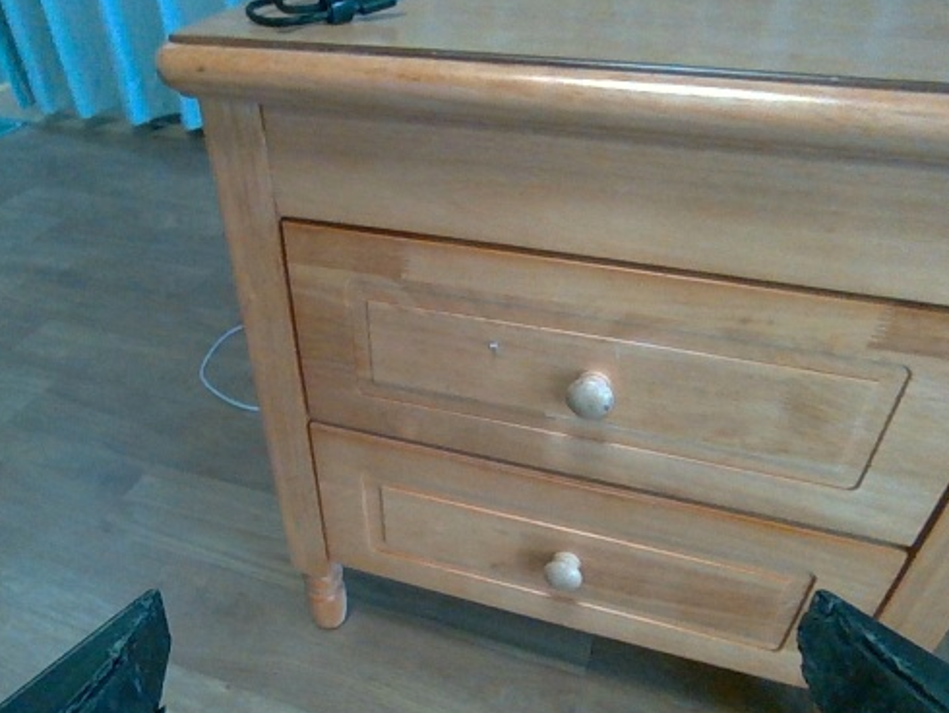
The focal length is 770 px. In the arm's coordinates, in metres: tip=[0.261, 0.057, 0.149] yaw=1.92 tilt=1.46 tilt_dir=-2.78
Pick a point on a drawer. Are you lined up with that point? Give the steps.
Drawer: at (820, 409)
Spot straight below the gripper: below the picture
Error right in the picture ≈ 0.198 m
Error up in the picture ≈ 0.262 m
Picture right, in the arm's axes = (cos(yaw), sin(yaw)) = (cos(1.92), sin(1.92)) = (-0.342, 0.940)
Picture up, in the arm's axes = (-sin(yaw), cos(yaw)) = (-0.940, -0.342)
Move = error right · picture right + error up · picture up = 0.198 · (-0.342, 0.940) + 0.262 · (-0.940, -0.342) = (-0.314, 0.097) m
Goal = tip + move = (0.261, 0.057) + (-0.314, 0.097) = (-0.053, 0.154) m
Distance to move = √((-0.314)² + 0.097²) = 0.329 m
Lined up (within 0.02 m)? 0.329 ≥ 0.02, so no
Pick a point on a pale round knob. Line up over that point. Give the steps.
Pale round knob: at (591, 398)
Spot straight below the gripper: below the picture
Error right in the picture ≈ 0.084 m
Error up in the picture ≈ 0.283 m
Picture right, in the arm's axes = (cos(yaw), sin(yaw)) = (cos(1.92), sin(1.92)) = (-0.342, 0.940)
Picture up, in the arm's axes = (-sin(yaw), cos(yaw)) = (-0.940, -0.342)
Move = error right · picture right + error up · picture up = 0.084 · (-0.342, 0.940) + 0.283 · (-0.940, -0.342) = (-0.295, -0.018) m
Goal = tip + move = (0.261, 0.057) + (-0.295, -0.018) = (-0.034, 0.039) m
Distance to move = √((-0.295)² + (-0.018)²) = 0.296 m
Already lined up (within 0.02 m)? 0.296 ≥ 0.02, so no
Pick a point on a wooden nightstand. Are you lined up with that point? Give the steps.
Wooden nightstand: at (630, 264)
Spot straight below the gripper: below the picture
Error right in the picture ≈ 0.099 m
Error up in the picture ≈ 0.294 m
Picture right, in the arm's axes = (cos(yaw), sin(yaw)) = (cos(1.92), sin(1.92)) = (-0.342, 0.940)
Picture up, in the arm's axes = (-sin(yaw), cos(yaw)) = (-0.940, -0.342)
Move = error right · picture right + error up · picture up = 0.099 · (-0.342, 0.940) + 0.294 · (-0.940, -0.342) = (-0.310, -0.007) m
Goal = tip + move = (0.261, 0.057) + (-0.310, -0.007) = (-0.049, 0.050) m
Distance to move = √((-0.310)² + (-0.007)²) = 0.310 m
Lined up (within 0.02 m)? 0.310 ≥ 0.02, so no
